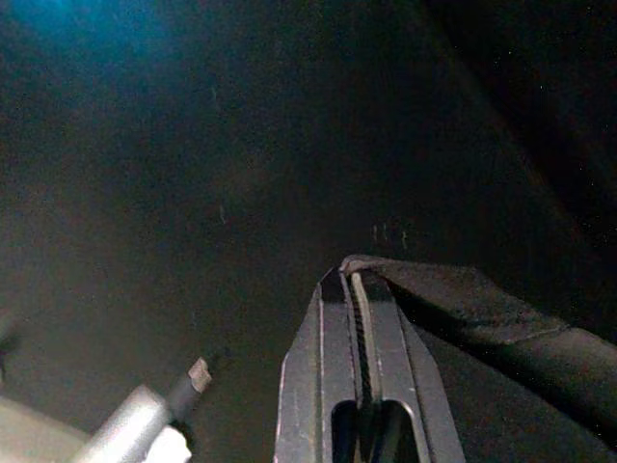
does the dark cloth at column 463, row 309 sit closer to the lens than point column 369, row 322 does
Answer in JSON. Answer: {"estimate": false}
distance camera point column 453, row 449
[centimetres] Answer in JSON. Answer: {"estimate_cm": 6.5}
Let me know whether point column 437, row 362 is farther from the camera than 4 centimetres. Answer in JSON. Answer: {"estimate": true}
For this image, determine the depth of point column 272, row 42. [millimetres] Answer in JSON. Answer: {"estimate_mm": 251}
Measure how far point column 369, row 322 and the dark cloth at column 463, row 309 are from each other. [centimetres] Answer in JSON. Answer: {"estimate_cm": 3.8}
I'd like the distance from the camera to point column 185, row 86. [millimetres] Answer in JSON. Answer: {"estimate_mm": 270}
